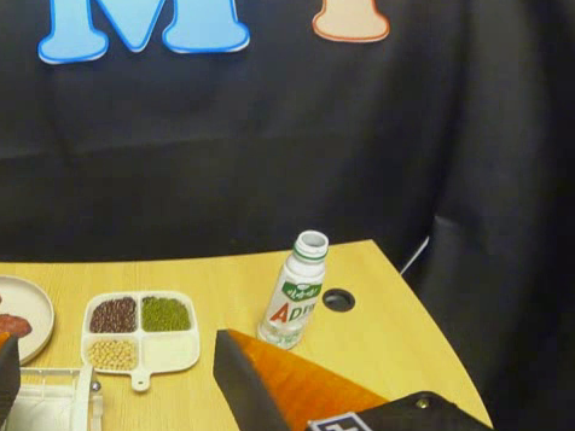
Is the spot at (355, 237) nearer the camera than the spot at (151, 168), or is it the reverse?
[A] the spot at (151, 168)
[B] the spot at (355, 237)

[A]

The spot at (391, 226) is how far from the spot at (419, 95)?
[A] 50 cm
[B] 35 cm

[B]

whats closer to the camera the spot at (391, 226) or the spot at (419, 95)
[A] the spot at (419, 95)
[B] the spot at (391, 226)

[A]

